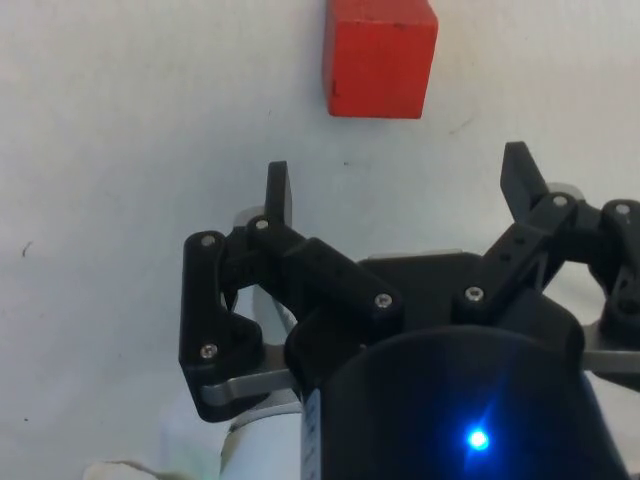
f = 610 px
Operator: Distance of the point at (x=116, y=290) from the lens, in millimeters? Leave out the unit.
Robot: 452
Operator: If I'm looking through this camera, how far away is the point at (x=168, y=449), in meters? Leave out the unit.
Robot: 0.587
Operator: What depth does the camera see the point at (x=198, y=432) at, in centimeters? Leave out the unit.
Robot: 55.6
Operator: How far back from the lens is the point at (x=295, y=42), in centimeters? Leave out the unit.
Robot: 33.5
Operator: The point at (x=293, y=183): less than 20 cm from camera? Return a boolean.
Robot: False
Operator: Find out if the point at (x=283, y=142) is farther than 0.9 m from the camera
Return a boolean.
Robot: False
